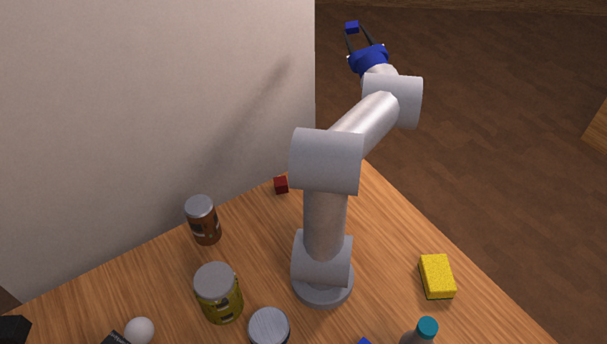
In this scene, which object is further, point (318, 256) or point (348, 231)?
point (348, 231)

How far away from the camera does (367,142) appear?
72.9 centimetres

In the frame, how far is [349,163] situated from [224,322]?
447mm

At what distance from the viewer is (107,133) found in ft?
3.199

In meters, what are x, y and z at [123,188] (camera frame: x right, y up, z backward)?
(-0.466, -0.044, -1.102)

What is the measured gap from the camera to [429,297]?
2.917 ft

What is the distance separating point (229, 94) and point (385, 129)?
0.487 meters

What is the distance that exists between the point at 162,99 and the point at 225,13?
0.809 ft

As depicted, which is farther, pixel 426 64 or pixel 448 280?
pixel 426 64

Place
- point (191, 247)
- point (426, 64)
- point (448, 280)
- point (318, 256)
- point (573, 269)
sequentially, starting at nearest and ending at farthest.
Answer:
point (318, 256), point (448, 280), point (191, 247), point (573, 269), point (426, 64)

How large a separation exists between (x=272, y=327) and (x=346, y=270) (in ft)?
0.617

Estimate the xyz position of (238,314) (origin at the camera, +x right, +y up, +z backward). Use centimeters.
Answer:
(-13.5, -29.3, -87.5)

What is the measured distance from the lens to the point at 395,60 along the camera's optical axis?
8.685 feet

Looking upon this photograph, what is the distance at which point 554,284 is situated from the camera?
1642 millimetres

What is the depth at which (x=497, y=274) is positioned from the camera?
1674 mm

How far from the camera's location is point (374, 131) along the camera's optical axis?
746 mm

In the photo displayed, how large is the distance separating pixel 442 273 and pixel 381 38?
7.288 feet

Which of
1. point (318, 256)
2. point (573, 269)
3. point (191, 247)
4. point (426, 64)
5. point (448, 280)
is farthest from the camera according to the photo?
point (426, 64)

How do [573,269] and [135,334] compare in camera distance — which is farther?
[573,269]

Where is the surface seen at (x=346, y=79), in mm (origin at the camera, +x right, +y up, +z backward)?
(258, 552, -2534)

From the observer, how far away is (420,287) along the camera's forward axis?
922 mm

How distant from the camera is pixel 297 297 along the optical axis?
2.960 ft

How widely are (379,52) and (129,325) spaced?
751 mm
